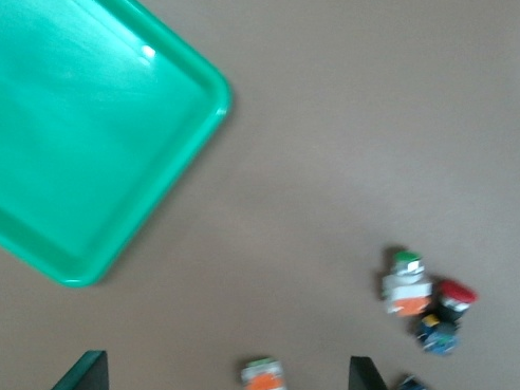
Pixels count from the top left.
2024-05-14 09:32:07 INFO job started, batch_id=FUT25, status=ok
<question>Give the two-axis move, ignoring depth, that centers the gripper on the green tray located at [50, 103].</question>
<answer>Shift 176 millimetres to the left and 154 millimetres up.</answer>
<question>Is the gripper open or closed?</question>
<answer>The gripper is open, with a wide gap between its two dark fingers.</answer>
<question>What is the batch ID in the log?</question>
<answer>The batch ID is FUT25.</answer>
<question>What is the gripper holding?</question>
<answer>Nothing</answer>
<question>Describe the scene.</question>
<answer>A plain grey-brown surface is seen from above, with a shiny green item with rounded corners at the upper left. A few small, colourful objects lie at the lower right and along the bottom. Two dark fingertips show at the bottom edge.</answer>
